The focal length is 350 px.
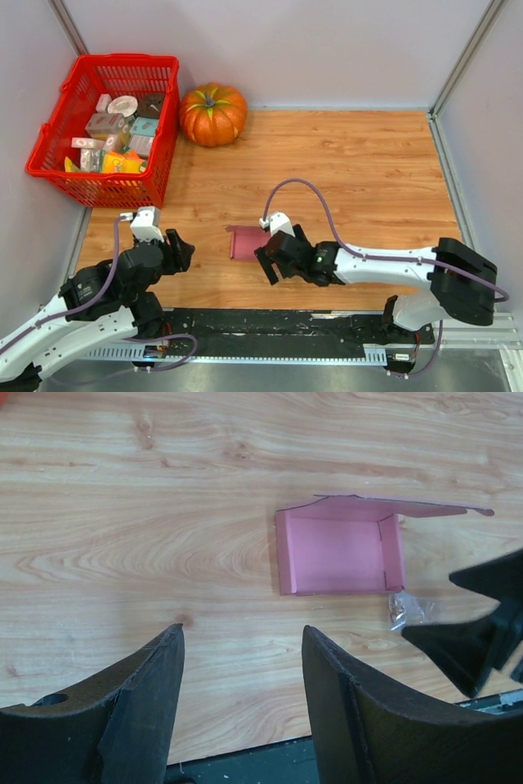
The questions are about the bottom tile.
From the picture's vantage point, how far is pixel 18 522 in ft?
0.858

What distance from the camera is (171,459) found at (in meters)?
0.314

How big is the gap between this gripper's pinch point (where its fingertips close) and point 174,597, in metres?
0.164

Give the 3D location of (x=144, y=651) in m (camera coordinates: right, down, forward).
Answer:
(-0.037, 0.020, 0.109)

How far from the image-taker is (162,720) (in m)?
0.107

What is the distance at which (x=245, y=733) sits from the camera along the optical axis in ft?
1.003

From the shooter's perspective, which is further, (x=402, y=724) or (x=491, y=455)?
(x=491, y=455)

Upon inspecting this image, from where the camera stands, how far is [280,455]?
1.168 ft

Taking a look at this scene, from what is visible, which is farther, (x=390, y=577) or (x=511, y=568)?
(x=390, y=577)

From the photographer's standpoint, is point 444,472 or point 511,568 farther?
point 444,472

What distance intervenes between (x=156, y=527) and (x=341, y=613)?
19.7cm

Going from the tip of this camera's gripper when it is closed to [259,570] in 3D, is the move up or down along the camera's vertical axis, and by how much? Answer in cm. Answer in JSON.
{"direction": "up", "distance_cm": 3.5}

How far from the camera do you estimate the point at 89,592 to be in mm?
274

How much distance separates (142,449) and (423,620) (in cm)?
33.5

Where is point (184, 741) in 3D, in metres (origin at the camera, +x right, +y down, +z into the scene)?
(-0.064, 0.126, 0.286)

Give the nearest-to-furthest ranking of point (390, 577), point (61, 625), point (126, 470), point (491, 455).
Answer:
point (61, 625)
point (126, 470)
point (390, 577)
point (491, 455)

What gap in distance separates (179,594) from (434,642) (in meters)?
0.219

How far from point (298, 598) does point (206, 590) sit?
0.298ft

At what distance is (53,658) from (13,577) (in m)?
0.067

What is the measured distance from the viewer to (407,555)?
1.314 ft

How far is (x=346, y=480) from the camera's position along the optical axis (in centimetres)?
38.2

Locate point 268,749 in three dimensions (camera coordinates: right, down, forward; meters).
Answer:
(0.006, 0.143, 0.311)

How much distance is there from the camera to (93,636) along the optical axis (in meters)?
0.271

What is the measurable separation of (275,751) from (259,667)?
75 mm

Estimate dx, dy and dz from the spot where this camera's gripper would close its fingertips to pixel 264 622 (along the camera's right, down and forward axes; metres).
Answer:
(0.010, 0.013, 0.177)

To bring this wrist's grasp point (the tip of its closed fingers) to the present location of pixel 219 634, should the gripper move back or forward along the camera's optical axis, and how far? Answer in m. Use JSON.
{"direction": "forward", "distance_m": 0.160}

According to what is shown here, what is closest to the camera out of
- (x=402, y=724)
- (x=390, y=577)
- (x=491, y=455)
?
(x=402, y=724)
